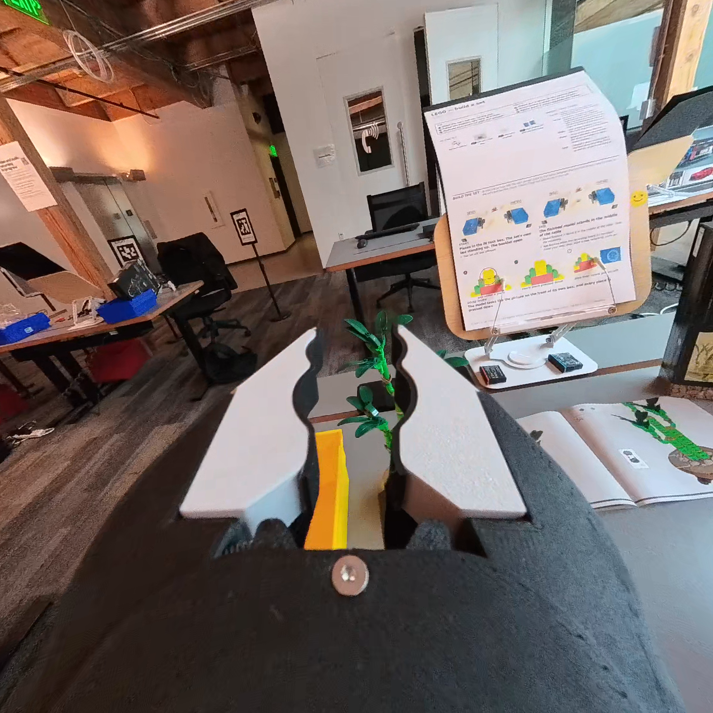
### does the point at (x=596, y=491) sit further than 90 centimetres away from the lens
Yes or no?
No

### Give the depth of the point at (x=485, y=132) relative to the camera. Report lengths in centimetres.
53.8 centimetres

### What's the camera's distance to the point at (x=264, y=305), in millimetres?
4037 millimetres

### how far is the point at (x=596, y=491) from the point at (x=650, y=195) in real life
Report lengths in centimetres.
206.1 centimetres

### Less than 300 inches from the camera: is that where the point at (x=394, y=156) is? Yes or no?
Yes

